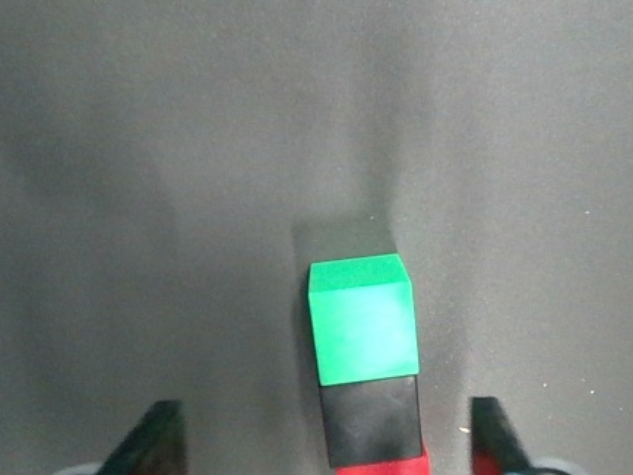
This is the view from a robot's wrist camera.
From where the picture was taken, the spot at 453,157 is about 0.216 m away.
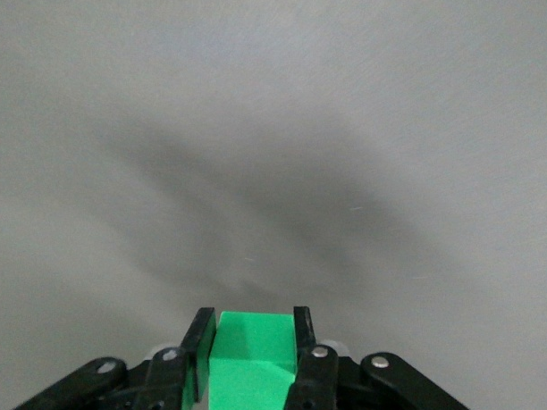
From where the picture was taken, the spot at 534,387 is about 0.233 m away.
